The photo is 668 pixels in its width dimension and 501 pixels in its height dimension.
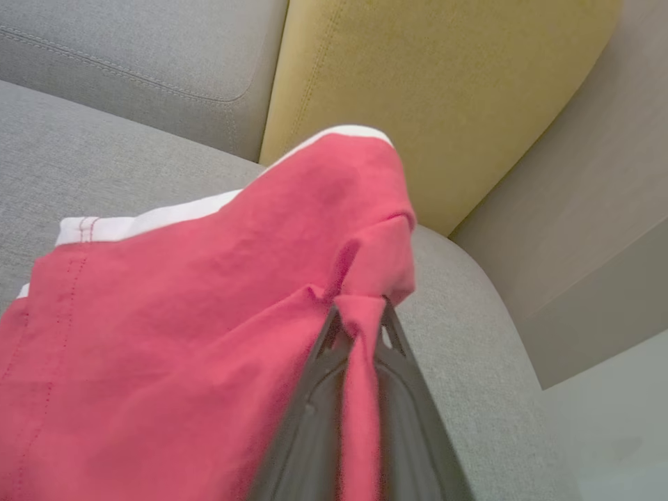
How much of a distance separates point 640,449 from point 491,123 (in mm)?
502

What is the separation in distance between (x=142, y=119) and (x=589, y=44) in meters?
0.497

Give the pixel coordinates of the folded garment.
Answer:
(177, 313)

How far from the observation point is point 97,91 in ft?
1.326

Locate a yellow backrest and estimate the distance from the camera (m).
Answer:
(433,90), 0.364 m

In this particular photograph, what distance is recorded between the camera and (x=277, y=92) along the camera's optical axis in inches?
17.90

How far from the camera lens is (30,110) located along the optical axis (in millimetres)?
263

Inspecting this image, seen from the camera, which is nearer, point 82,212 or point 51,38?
point 82,212

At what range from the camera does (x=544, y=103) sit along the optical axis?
38.0 centimetres

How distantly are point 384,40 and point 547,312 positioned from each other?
340 mm

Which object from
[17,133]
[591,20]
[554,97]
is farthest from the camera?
[554,97]

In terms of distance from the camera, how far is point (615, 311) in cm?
38.9

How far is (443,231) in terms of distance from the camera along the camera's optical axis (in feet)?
1.689

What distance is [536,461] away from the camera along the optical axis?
0.228 metres

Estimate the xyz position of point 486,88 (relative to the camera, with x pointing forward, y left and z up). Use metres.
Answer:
(0.364, -0.161, 0.171)

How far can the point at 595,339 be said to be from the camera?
0.442 metres

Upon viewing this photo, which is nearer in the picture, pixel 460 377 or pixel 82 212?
pixel 82 212

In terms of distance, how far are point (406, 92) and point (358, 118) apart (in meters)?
0.057

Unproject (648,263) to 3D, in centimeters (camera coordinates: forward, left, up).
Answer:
(32.6, -32.5, -1.2)
